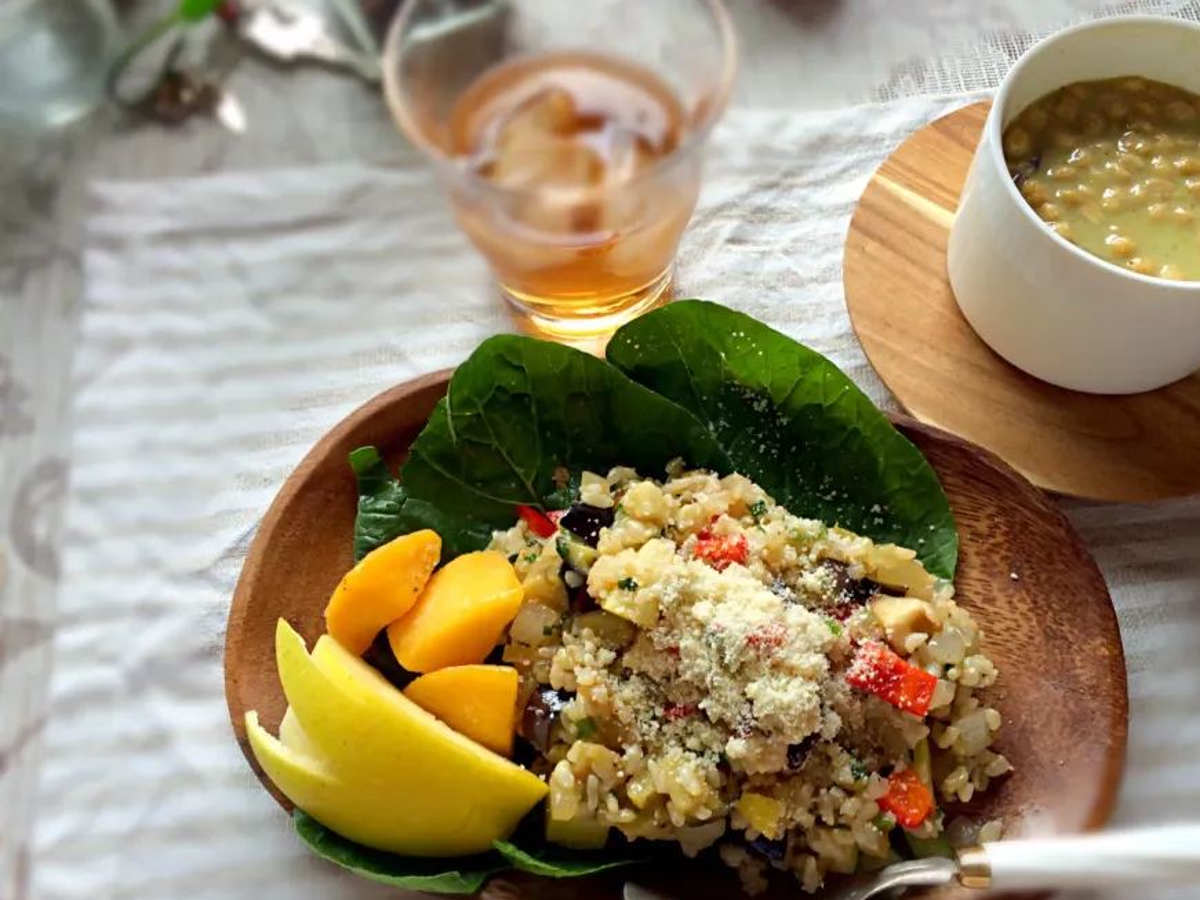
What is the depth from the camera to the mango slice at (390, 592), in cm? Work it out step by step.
Edge pixels: (330, 636), (437, 534)
Real size across the view ≈ 3.8 cm
Size in pixels = √((437 - 330)² + (636 - 534)²) = 148 px
Focal length ≈ 1120 px
Depth = focal length · real size / size in pixels = 1120 · 3.8 / 148 = 28.8 cm
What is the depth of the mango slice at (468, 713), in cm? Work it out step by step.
Edge pixels: (403, 691), (518, 691)
Real size across the view ≈ 2.8 cm
Size in pixels = 518 - 403 = 115 px
Depth = focal length · real size / size in pixels = 1120 · 2.8 / 115 = 27.3 cm
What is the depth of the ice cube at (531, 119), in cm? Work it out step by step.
Edge pixels: (493, 139), (580, 119)
Real size across the view ≈ 2.6 cm
Size in pixels = √((580 - 493)² + (139 - 119)²) = 89 px
Depth = focal length · real size / size in pixels = 1120 · 2.6 / 89 = 32.7 cm
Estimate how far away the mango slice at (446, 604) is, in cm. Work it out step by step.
Edge pixels: (506, 557), (407, 671)
Real size across the view ≈ 3.8 cm
Size in pixels = √((506 - 407)² + (671 - 557)²) = 151 px
Depth = focal length · real size / size in pixels = 1120 · 3.8 / 151 = 28.2 cm
